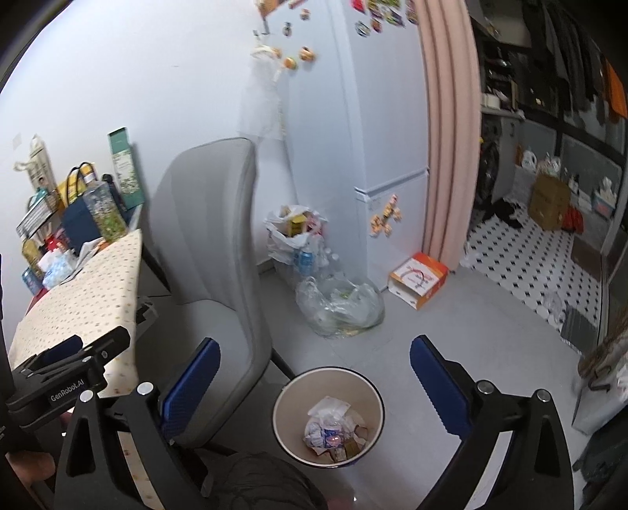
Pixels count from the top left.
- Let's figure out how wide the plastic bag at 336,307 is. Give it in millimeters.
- About 354 mm.
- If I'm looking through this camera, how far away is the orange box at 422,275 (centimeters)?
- 112.7 cm or so.
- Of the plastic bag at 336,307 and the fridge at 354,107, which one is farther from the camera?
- It would be the plastic bag.
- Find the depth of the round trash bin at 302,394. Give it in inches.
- Roughly 22.0 in from the viewpoint.
